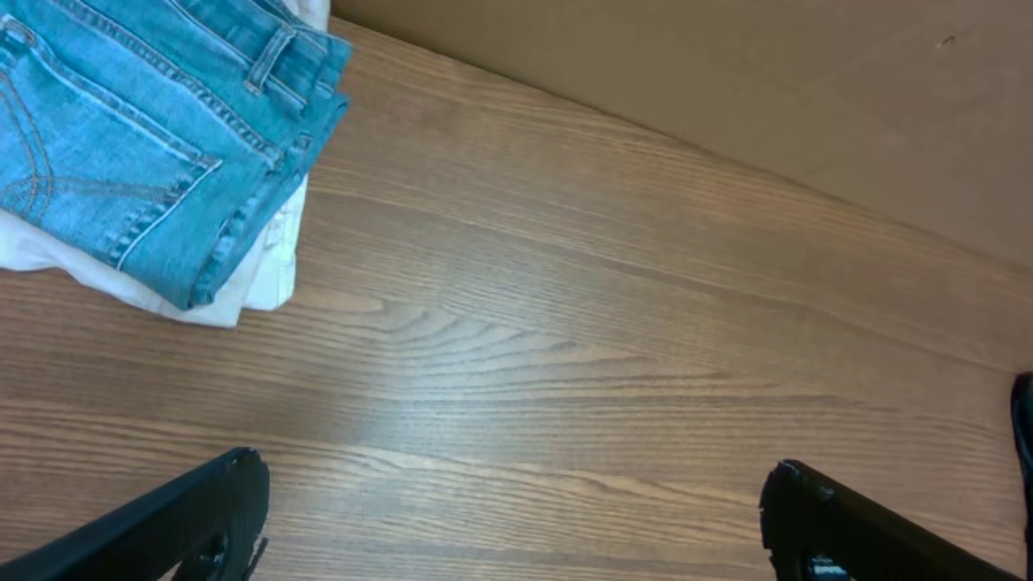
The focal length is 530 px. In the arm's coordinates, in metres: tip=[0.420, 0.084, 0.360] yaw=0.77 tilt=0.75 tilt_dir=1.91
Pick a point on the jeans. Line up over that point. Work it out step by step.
Jeans: at (146, 129)
Going straight down, the gripper lands at: (355, 418)
Gap right in the image: about -0.153 m
Gap up in the image: about 0.186 m
Image right, in the arm's axes = (cos(yaw), sin(yaw)) = (cos(0.77), sin(0.77)) = (0.718, 0.696)
Image up, in the arm's axes = (-sin(yaw), cos(yaw)) = (-0.696, 0.718)
Move = gap right * image right + gap up * image up = -0.153 * (0.718, 0.696) + 0.186 * (-0.696, 0.718) = (-0.239, 0.027) m
Goal = tip + move = (0.420, 0.084) + (-0.239, 0.027) = (0.181, 0.111) m
Length of the move = sqrt((-0.239)^2 + 0.027^2) = 0.241 m
Lined up already (within 0.02 m)? 0.241 >= 0.02, so no
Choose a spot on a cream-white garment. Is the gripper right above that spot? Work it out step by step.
Cream-white garment: at (267, 275)
Going straight down, the gripper lands at: (355, 418)
Gap right in the image: about -0.077 m
Gap up in the image: about 0.109 m
Image right, in the arm's axes = (cos(yaw), sin(yaw)) = (cos(0.77), sin(0.77)) = (0.718, 0.696)
Image up, in the arm's axes = (-sin(yaw), cos(yaw)) = (-0.696, 0.718)
Move = gap right * image right + gap up * image up = -0.077 * (0.718, 0.696) + 0.109 * (-0.696, 0.718) = (-0.131, 0.025) m
Goal = tip + move = (0.420, 0.084) + (-0.131, 0.025) = (0.289, 0.109) m
Length of the move = sqrt((-0.131)^2 + 0.025^2) = 0.133 m
Lined up (within 0.02 m)? 0.133 >= 0.02, so no
